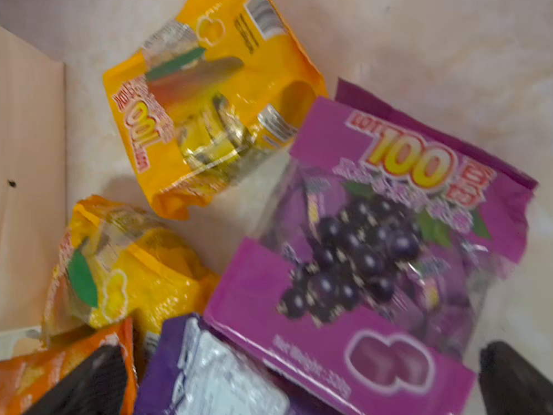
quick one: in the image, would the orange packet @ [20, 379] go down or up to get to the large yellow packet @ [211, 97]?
Up

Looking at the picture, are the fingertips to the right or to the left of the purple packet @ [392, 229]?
Left

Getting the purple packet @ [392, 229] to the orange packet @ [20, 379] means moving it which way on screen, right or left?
Left

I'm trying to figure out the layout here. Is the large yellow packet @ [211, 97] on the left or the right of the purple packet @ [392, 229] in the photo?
Left

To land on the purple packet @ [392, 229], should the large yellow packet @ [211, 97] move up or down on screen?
Down

